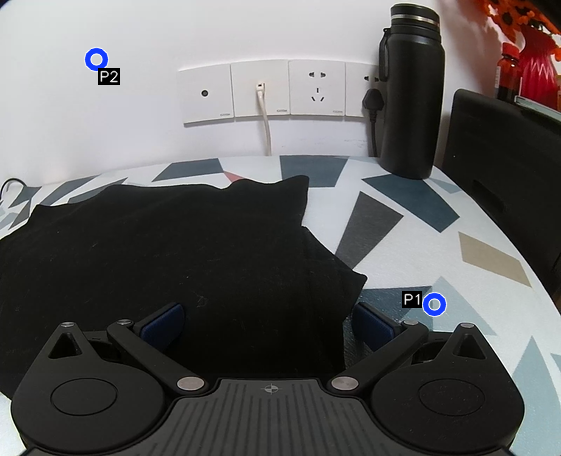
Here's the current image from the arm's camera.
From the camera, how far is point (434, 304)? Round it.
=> 14 cm.
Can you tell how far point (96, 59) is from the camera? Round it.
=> 26 cm.
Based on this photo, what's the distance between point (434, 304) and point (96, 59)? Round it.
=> 50 cm.
